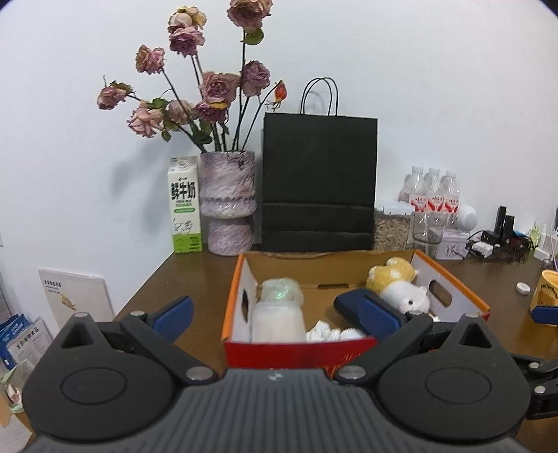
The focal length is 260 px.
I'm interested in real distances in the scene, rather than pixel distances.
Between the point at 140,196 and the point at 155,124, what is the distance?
32.3 cm

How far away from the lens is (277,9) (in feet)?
1.71

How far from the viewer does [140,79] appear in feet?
1.92

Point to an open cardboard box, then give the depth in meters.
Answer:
[300, 352], 0.229 meters

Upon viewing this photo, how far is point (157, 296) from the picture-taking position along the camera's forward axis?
424mm

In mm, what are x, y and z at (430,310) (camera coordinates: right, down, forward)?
(258, 130, 367)

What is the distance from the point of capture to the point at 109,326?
84 mm

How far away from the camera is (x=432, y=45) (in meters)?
0.52

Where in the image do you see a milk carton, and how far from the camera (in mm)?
(185, 206), 592 mm

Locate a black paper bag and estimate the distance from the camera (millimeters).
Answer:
(319, 181), 559 millimeters

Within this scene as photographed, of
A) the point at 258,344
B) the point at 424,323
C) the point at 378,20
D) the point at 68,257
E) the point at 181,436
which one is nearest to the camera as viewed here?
the point at 181,436

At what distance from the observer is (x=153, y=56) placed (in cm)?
38.8

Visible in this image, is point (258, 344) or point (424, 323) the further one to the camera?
point (258, 344)

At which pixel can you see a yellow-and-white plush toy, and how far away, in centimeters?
(398, 282), 37.4 centimeters

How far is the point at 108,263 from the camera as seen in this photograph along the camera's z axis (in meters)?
0.76

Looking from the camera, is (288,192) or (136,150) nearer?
(288,192)

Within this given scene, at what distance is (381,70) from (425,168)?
0.993 ft

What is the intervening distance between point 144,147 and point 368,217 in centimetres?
62.8

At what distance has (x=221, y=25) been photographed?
0.54m

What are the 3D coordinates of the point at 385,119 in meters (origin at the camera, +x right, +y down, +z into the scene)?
(0.294, -0.307, 0.610)

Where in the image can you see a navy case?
(349, 303)

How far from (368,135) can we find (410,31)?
428mm

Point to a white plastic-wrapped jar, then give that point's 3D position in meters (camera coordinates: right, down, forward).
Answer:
(277, 314), at (0.001, 0.103, 0.321)
